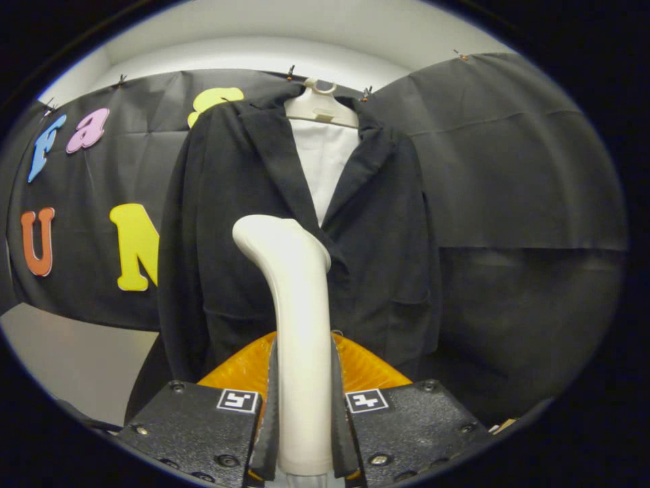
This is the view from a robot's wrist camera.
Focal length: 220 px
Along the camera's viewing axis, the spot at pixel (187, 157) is 22.5 cm out.
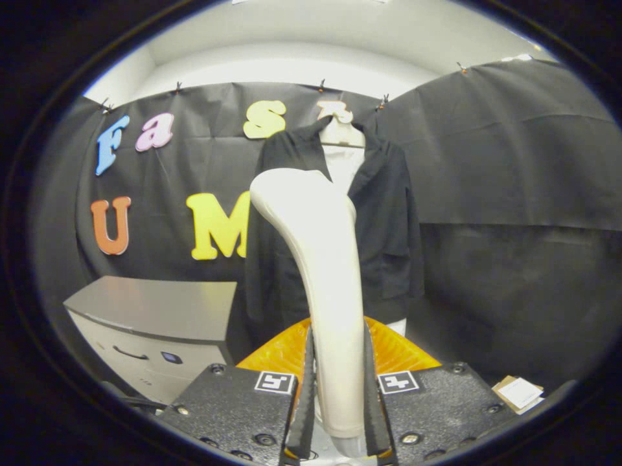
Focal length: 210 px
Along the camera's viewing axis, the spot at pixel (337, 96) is 86.8 cm out.
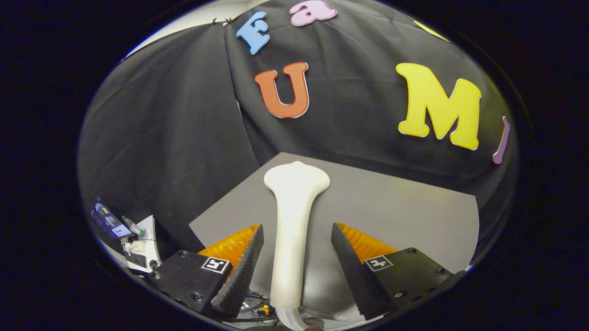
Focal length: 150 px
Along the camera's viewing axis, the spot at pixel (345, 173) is 26.6 cm out.
